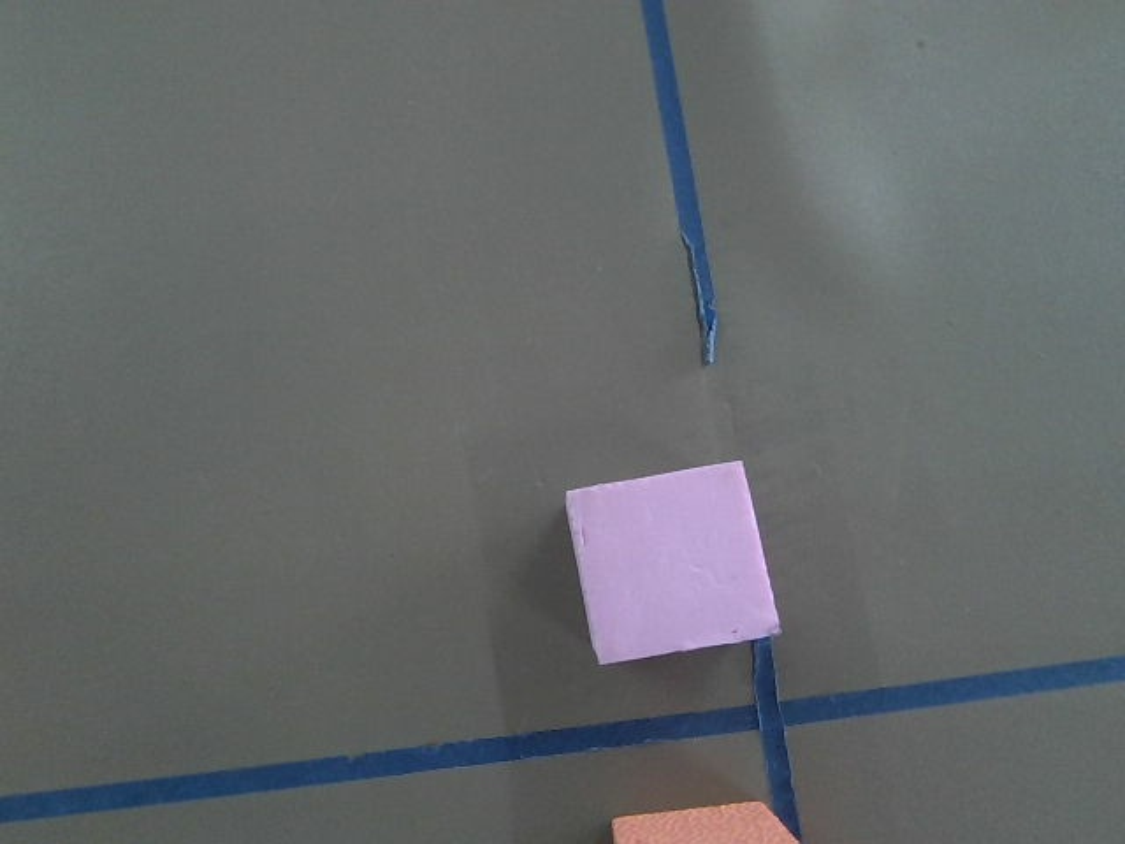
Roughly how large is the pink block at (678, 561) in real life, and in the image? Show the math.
Real size ≈ 6.2 cm
Endpoints: (580, 581), (759, 545)
Size in pixels = √((759 - 580)² + (581 - 545)²) = 183 px
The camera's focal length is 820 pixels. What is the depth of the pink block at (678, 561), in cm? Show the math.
Distance from the camera = focal length × real size / size in pixels = 820 × 6.2 / 183 = 27.8 cm
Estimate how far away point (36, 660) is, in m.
0.324
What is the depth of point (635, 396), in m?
0.345
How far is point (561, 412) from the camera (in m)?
0.343
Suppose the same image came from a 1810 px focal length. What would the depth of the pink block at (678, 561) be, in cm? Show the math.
Distance from the camera = focal length × real size / size in pixels = 1810 × 6.2 / 183 = 61.3 cm
